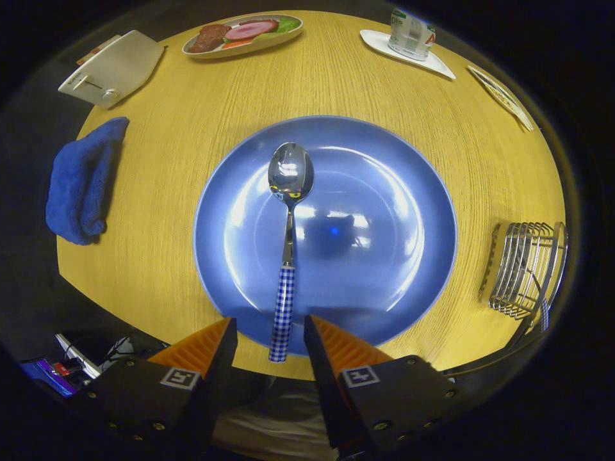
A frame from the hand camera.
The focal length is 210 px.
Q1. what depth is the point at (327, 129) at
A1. 15.3 cm.

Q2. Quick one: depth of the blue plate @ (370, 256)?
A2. 16.7 cm.

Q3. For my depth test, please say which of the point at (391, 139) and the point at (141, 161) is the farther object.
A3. The point at (141, 161).

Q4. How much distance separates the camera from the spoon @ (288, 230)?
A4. 16.4 cm.

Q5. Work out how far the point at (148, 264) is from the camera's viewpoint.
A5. 18.5 cm.

